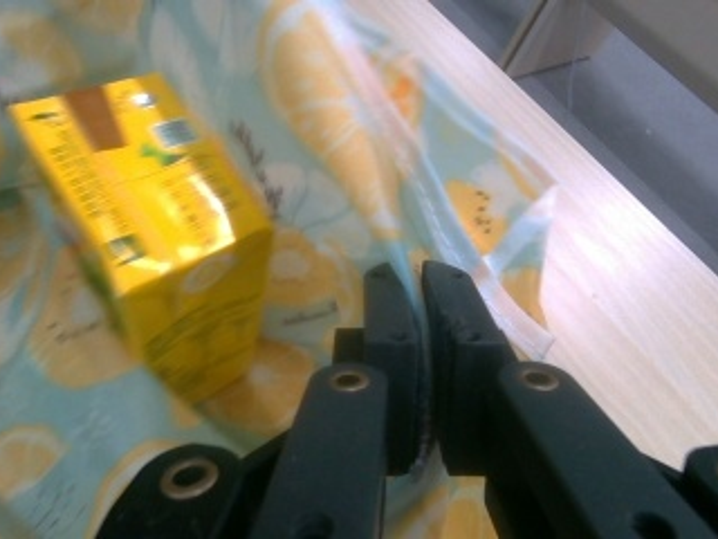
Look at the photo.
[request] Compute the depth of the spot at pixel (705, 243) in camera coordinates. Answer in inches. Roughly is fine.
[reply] About 60 inches from the camera.
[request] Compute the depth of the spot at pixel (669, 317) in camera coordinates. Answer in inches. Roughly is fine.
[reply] About 12 inches from the camera.
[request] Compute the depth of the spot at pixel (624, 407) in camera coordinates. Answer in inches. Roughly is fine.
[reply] About 10 inches from the camera.
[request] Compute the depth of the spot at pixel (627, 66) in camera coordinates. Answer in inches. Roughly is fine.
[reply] About 80 inches from the camera.
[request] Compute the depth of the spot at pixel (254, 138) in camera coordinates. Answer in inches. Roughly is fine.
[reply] About 5 inches from the camera.
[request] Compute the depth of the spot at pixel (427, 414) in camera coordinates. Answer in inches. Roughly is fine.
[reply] About 3 inches from the camera.
